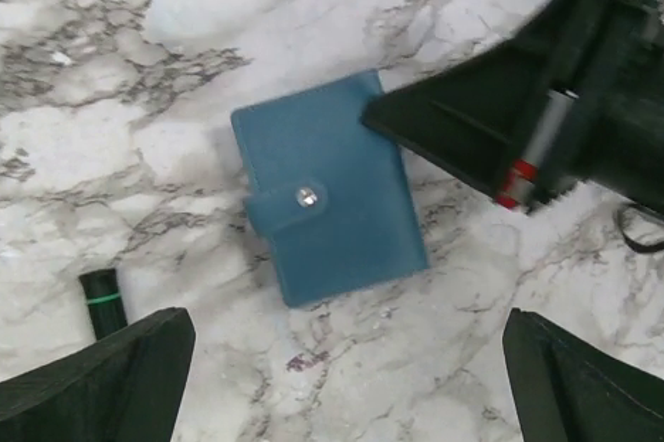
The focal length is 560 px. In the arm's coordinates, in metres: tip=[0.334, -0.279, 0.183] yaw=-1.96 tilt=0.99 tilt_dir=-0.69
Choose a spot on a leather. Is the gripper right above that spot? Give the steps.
Leather: pixel (305, 143)
Going straight down, the gripper lands at: (235, 302)
Offset right in the image ≈ 0.027 m
Offset up in the image ≈ 0.080 m
Image right, in the arm's axes = (cos(yaw), sin(yaw)) = (cos(-1.96), sin(-1.96)) = (-0.379, -0.925)
Image up, in the arm's axes = (-sin(yaw), cos(yaw)) = (0.925, -0.379)
Move = offset right * image right + offset up * image up = 0.027 * (-0.379, -0.925) + 0.080 * (0.925, -0.379) = (0.064, -0.055) m
Goal = tip + move = (0.334, -0.279) + (0.064, -0.055) = (0.398, -0.334) m
Length of the move = sqrt(0.064^2 + (-0.055)^2) = 0.084 m
Lined up (within 0.02 m)? 0.084 >= 0.02, so no
